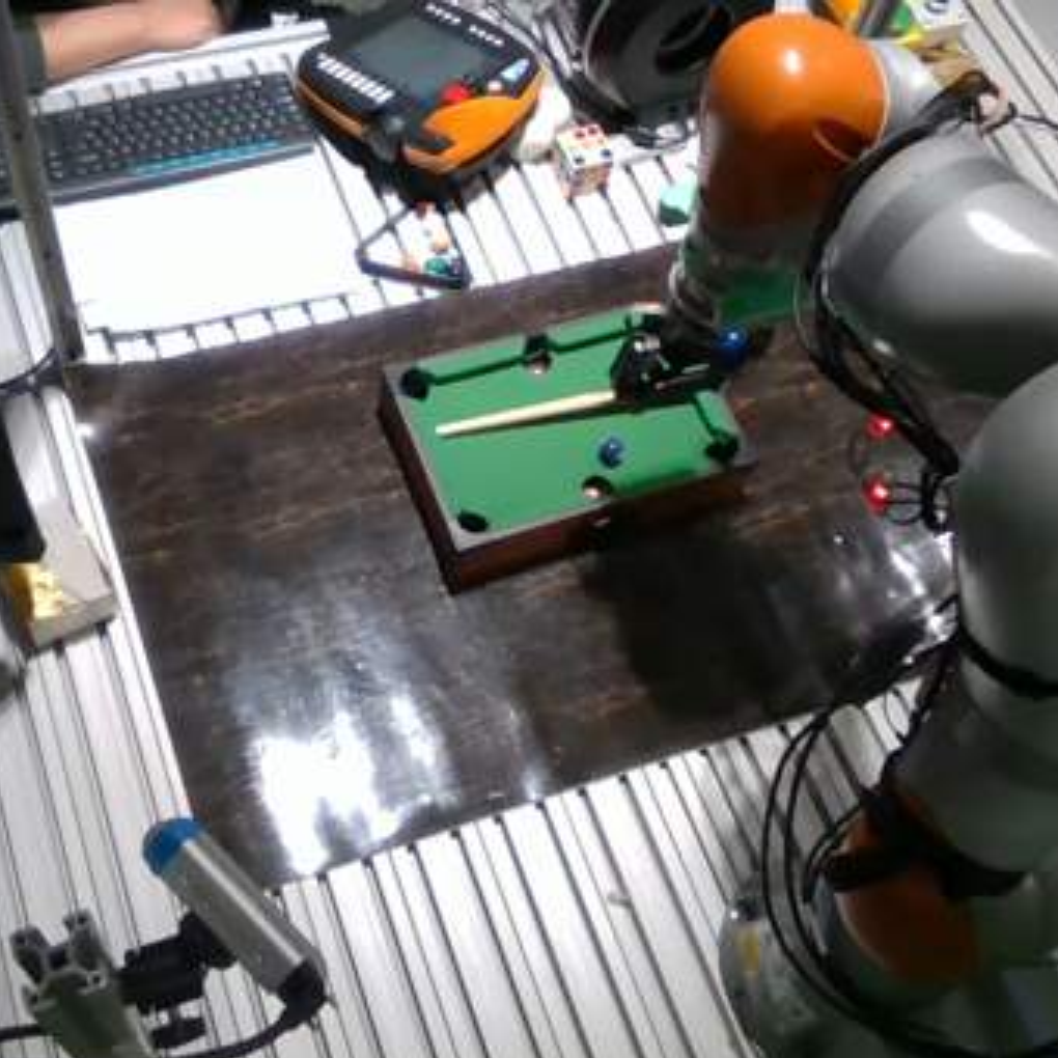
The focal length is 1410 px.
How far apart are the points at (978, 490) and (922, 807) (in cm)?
27.4
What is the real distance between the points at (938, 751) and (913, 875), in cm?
8.7
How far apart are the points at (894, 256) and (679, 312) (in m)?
0.363
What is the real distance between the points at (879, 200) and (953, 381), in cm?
12.0
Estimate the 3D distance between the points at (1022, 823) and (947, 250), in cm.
35.5
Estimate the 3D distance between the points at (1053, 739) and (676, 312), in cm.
51.8
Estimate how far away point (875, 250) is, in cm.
86.0
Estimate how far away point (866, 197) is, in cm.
87.5
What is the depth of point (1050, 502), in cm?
70.5
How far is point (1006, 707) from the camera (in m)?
0.844
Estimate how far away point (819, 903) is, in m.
1.011
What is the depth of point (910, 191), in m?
0.855
